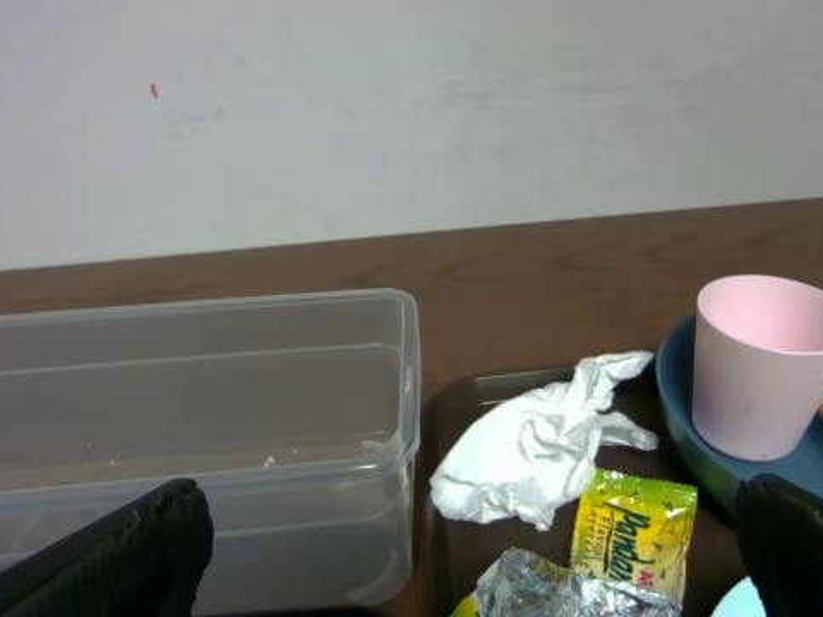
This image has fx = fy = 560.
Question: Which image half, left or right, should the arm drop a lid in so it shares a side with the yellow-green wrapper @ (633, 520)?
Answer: right

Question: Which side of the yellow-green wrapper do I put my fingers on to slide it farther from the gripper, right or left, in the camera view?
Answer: left

